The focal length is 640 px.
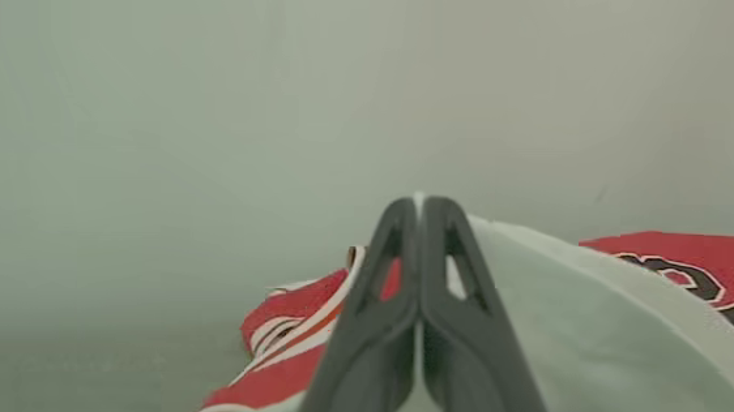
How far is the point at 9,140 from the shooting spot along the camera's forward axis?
417 mm

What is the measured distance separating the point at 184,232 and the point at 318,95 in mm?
136

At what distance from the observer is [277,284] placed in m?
0.49

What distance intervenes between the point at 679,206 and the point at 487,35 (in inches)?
9.09

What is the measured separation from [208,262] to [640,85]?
13.76 inches

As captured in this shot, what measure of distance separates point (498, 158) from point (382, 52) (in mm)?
122

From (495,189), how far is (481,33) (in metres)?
0.12

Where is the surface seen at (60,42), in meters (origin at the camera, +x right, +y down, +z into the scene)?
(-0.190, -0.102, 0.396)

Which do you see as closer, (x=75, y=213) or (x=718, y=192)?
(x=75, y=213)

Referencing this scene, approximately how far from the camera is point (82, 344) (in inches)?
12.46

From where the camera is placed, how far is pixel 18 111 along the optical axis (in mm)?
410

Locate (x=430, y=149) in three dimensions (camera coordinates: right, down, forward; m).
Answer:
(0.046, -0.042, 0.464)

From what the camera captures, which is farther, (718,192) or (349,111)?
(718,192)

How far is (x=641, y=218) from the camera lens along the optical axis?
1.706 feet

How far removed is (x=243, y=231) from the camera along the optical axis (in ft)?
1.53

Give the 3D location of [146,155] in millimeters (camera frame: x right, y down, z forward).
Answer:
(-147, -34, 434)

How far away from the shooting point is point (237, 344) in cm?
31.7

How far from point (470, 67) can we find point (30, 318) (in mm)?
359

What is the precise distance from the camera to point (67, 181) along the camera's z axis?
1.420 feet

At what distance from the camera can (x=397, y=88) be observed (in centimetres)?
44.1
